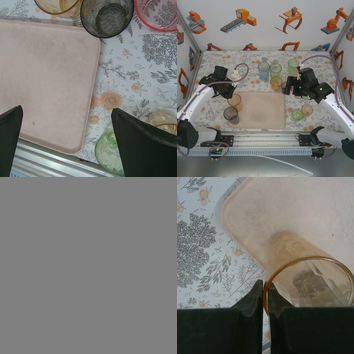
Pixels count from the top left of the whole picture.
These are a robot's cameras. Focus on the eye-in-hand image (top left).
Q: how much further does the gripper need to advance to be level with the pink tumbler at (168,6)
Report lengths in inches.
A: Roughly 7.5 in.
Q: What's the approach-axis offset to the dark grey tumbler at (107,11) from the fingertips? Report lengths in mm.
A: Roughly 215 mm.
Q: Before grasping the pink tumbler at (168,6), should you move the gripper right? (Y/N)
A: Y.
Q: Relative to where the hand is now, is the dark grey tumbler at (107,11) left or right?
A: Right.
